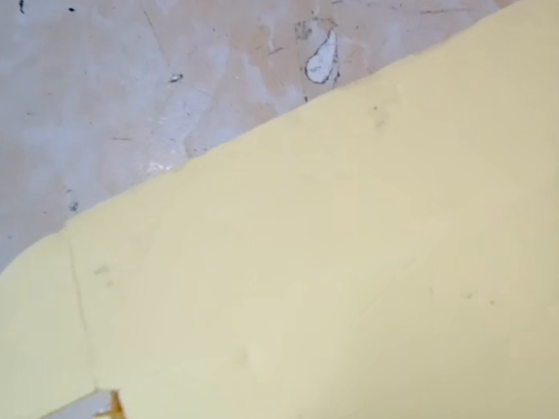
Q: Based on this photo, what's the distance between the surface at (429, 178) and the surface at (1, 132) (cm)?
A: 14.3
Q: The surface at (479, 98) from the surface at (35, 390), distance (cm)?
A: 11.4
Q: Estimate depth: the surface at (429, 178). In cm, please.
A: 11.0
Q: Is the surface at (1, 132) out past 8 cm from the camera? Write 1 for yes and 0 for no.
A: 1
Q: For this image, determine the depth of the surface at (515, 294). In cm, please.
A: 9.9
